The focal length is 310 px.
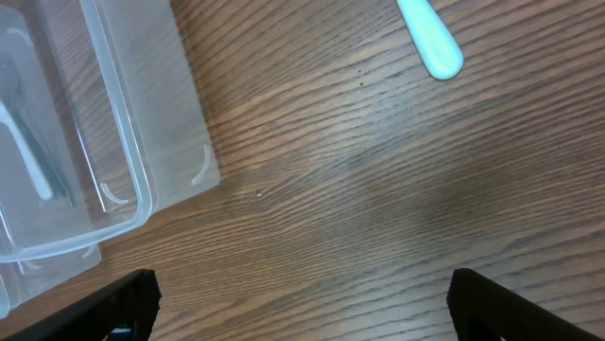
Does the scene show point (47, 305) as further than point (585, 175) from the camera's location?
Yes

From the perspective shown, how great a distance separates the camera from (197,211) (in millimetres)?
293

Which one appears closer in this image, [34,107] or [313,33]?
[313,33]

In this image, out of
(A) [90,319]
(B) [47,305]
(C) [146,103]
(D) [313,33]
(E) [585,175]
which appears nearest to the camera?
(A) [90,319]

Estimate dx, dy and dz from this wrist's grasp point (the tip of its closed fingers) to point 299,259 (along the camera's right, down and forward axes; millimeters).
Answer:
(0, 41, 166)

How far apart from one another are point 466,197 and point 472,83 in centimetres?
7.6

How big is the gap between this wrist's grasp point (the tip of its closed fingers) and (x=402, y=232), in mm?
155

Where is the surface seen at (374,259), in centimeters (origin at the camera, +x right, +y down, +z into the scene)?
(5.8, 7.0, 23.8)

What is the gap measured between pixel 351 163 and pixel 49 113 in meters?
0.35

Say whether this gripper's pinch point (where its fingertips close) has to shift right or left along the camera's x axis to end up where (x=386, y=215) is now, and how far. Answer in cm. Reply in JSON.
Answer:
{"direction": "right", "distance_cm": 6.5}

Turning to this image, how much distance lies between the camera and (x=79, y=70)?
325 mm

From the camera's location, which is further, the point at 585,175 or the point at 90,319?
the point at 585,175

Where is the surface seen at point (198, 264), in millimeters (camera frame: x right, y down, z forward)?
(-99, 93, 301)

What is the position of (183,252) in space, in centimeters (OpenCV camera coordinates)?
(-11.6, 8.3, 30.5)

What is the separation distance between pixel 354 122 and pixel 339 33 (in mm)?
67

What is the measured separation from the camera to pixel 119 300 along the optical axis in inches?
2.99

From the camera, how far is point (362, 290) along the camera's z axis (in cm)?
24.5

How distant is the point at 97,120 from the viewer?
32.4cm

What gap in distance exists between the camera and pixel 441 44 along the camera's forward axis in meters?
0.20

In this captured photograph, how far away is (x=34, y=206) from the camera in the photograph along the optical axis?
1.247 ft

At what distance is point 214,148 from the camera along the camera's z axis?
0.910 ft

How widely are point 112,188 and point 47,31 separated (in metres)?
0.19

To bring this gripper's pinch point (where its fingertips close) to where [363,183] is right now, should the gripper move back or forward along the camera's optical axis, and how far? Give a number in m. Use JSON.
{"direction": "forward", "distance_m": 0.140}

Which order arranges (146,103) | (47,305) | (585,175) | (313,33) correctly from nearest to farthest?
(585,175) → (313,33) → (146,103) → (47,305)

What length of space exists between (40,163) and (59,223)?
0.07m

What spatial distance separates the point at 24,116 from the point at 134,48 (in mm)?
193

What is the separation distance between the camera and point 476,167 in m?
0.21
